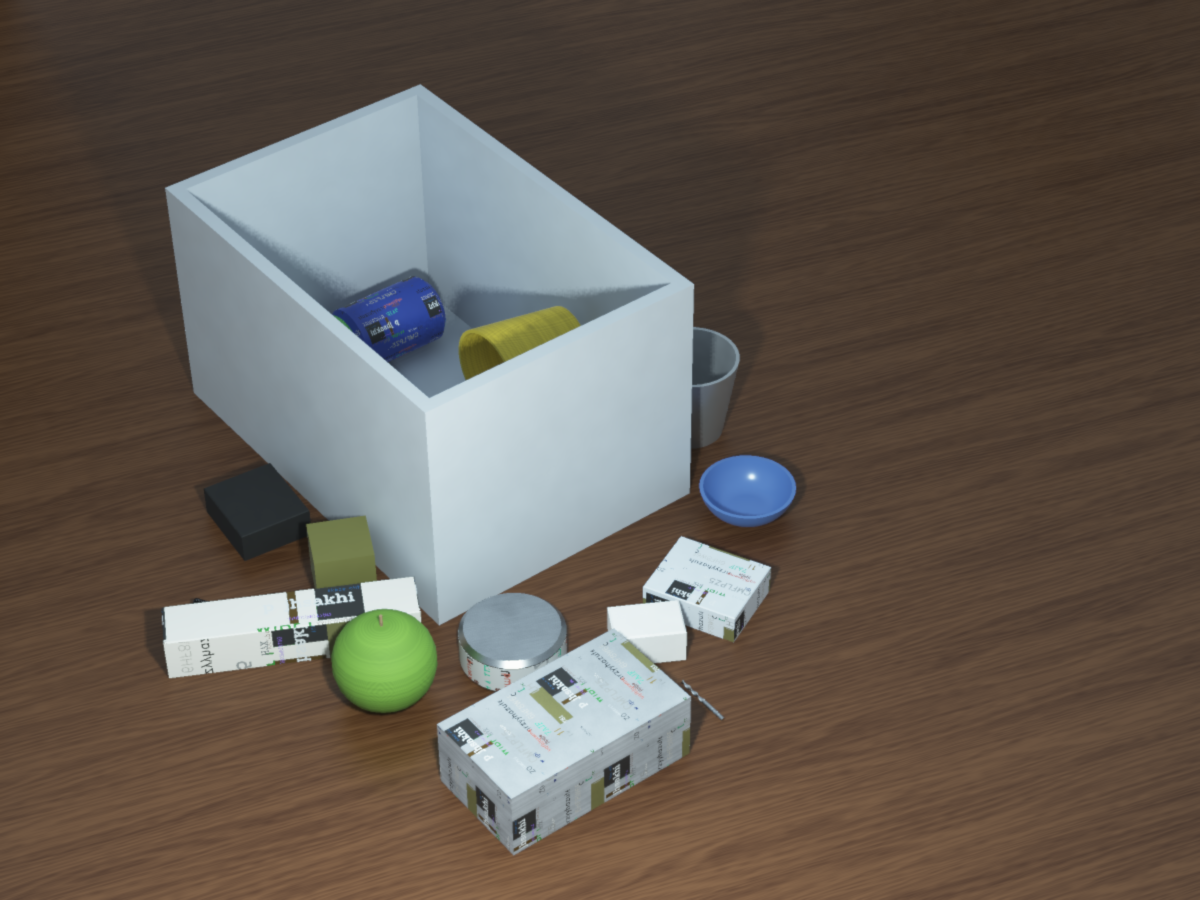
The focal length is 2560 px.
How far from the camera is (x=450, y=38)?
2.746 metres

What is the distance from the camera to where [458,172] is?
224.7cm

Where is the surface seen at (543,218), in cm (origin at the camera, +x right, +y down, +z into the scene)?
(-4.8, -19.5, 215.9)

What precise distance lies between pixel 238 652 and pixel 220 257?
33.5 centimetres

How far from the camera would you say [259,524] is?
6.912 ft

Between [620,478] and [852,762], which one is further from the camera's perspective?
[620,478]

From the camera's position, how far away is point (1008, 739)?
1953mm

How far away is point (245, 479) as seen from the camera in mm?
2150

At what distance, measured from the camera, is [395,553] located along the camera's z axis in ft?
6.778

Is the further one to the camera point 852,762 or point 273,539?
point 273,539

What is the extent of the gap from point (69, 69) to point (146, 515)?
28.89 inches

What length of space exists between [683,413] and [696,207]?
0.440 meters

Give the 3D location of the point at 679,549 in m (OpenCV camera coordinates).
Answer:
(0.065, 0.081, 2.081)

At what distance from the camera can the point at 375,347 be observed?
2.265 metres

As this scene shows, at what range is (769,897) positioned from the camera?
1836 millimetres

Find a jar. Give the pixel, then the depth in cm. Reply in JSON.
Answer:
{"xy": [396, 318], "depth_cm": 227.5}

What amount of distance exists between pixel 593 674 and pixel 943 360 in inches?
22.05

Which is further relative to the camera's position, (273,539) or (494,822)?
(273,539)

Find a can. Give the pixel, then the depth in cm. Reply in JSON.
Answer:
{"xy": [509, 638], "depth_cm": 199.2}
